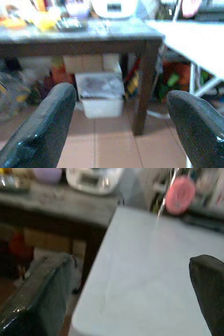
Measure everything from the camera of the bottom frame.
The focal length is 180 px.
Relative to the camera, the white tabletop @ (154, 286) sits at a depth of 0.27m.
Measured from the camera, the point at (116, 195) is 1.06m away.
Along the camera's viewing axis, the point at (101, 206) is 0.74m out.
The camera is separated from the point at (32, 209) by 0.57m.
In the comparison between the point at (23, 173) and the point at (60, 195), the closer to the camera is the point at (60, 195).
From the viewpoint of this photo, the point at (75, 185) is 0.91m away.
From the viewpoint of this photo, the point at (156, 191) is 0.96m away.
